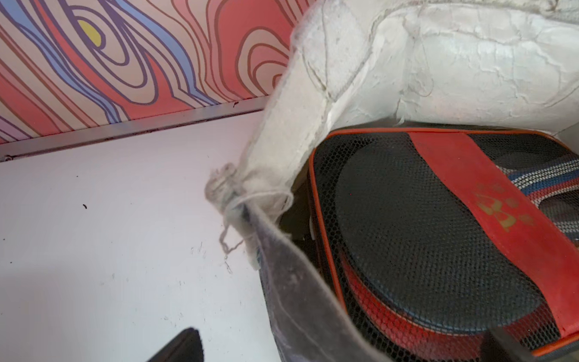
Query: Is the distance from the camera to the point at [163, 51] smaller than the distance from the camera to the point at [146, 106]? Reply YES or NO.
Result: YES
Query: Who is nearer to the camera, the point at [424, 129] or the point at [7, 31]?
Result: point at [424, 129]
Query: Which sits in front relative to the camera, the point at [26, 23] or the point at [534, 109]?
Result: point at [534, 109]
